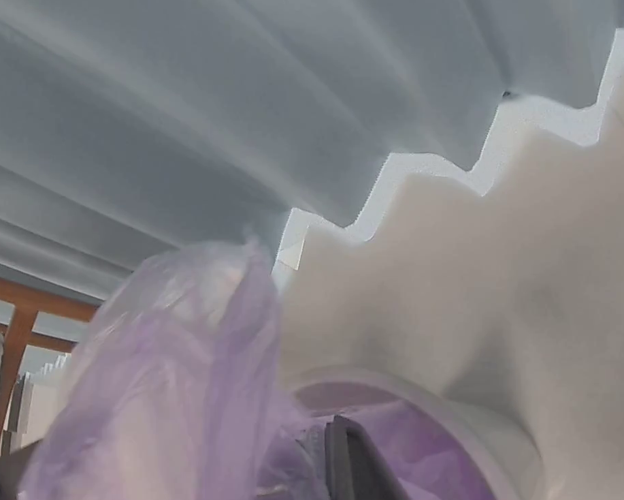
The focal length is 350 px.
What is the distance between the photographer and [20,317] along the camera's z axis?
1.172 ft

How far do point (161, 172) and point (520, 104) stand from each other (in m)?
0.50

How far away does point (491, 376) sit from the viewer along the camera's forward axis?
346 millimetres

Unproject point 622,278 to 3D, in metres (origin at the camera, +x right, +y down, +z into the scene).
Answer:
(0.312, 0.029, 0.277)

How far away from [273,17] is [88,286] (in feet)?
2.14

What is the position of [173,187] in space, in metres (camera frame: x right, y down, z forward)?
(-0.196, -0.088, 0.479)

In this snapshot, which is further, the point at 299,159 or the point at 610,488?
the point at 299,159

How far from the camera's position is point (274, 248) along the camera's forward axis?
2.025 ft

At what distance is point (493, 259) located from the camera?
388 mm

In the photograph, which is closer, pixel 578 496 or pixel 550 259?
pixel 578 496

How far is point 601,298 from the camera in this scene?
0.944 ft

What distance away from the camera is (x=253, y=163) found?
411mm

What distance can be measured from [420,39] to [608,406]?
396 mm

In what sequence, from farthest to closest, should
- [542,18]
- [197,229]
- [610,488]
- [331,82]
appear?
[197,229] > [331,82] > [542,18] > [610,488]

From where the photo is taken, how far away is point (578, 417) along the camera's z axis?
0.27 m

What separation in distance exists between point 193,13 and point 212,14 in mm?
20

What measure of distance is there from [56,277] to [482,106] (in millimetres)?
812

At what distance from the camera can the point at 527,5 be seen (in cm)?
27.6

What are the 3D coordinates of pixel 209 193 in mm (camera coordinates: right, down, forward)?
(-154, -85, 517)

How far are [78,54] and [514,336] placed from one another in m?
0.52

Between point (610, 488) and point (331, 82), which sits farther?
point (331, 82)

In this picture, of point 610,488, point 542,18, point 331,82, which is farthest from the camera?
point 331,82

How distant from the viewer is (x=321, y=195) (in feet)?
1.57
